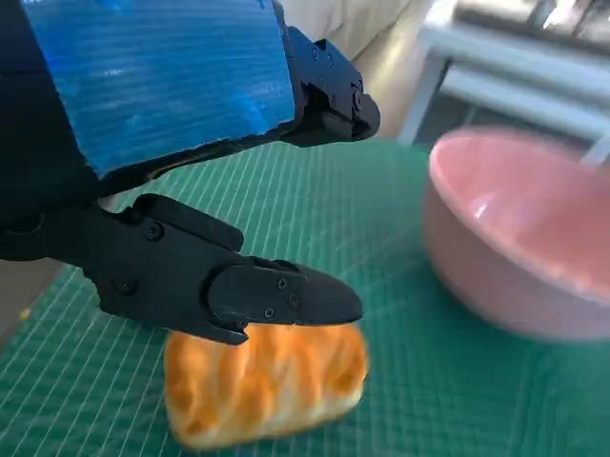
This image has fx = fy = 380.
Give a pixel on the bowl, and its distance along the optical axis in cm.
(524, 239), 35.5cm
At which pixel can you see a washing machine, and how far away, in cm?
No washing machine in this image.
Where in the image do you see the bread, and how far from the camera (in cm)?
(268, 382), 18.2cm
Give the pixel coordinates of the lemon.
No lemon in this image.
